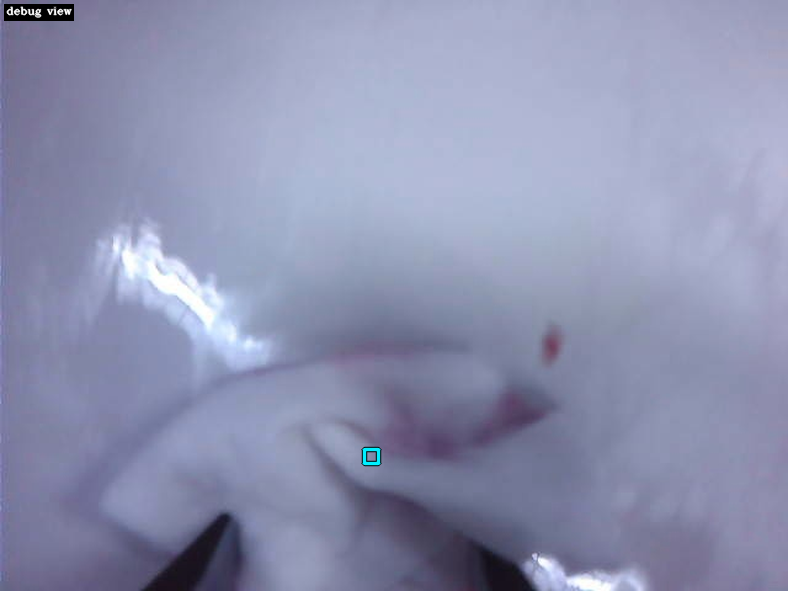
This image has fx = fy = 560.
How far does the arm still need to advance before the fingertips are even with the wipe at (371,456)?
Approximately 0.5 centimeters
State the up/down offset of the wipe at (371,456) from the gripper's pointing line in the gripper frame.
Up 0.9 centimeters
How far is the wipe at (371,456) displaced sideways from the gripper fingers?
Right 0.4 centimeters
